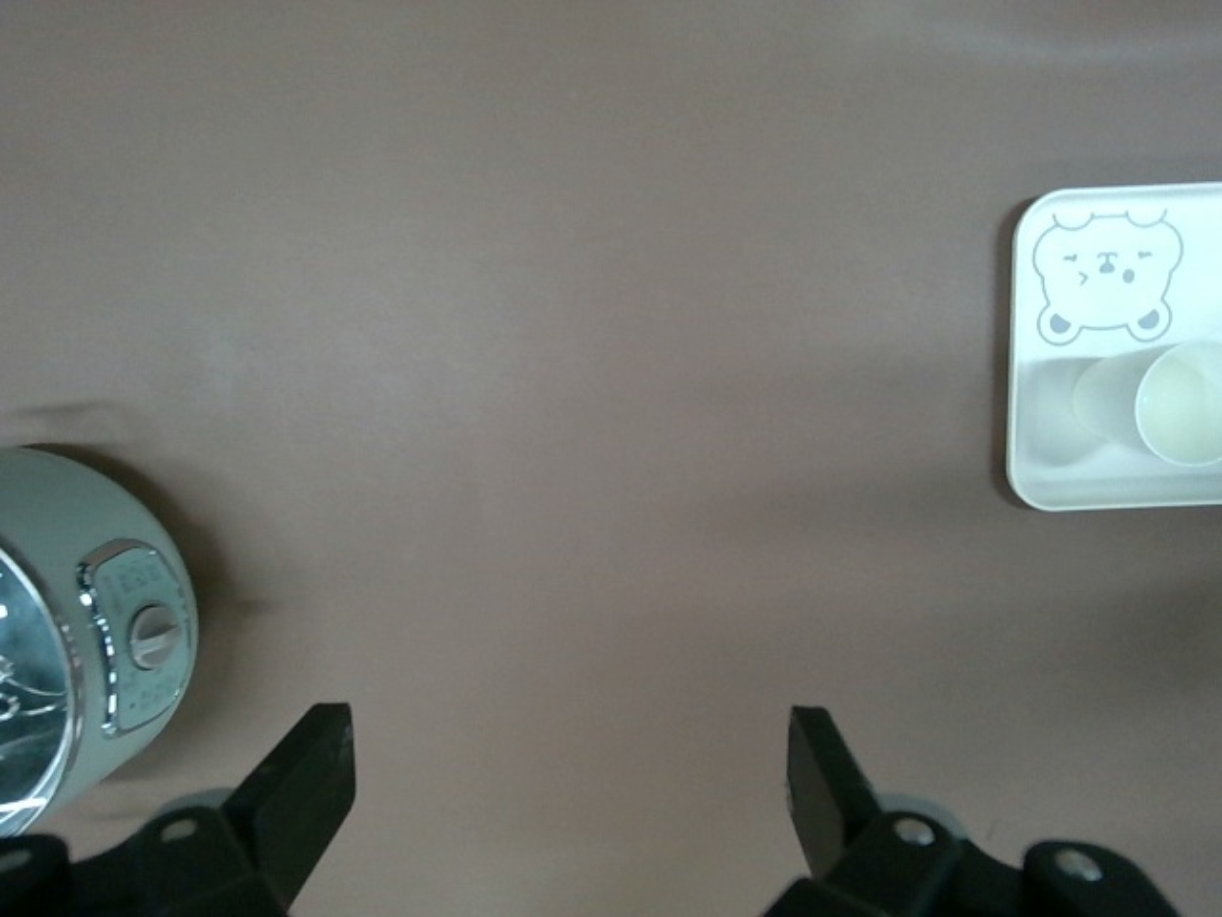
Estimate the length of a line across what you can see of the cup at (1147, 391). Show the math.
True size ≈ 6.2 cm
Edges: (1147, 350), (1147, 449)
Apparent size = 449 - 350 = 99 px
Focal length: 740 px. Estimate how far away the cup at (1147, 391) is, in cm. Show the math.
Depth = focal length * true size / apparent size = 740 * 6.2 / 99 = 46.3 cm
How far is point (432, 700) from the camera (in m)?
0.563
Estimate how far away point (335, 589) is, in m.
0.552
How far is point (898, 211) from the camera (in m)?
0.510
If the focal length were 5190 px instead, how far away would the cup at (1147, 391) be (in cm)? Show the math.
Depth = focal length * true size / apparent size = 5190 * 6.2 / 99 = 325.0 cm
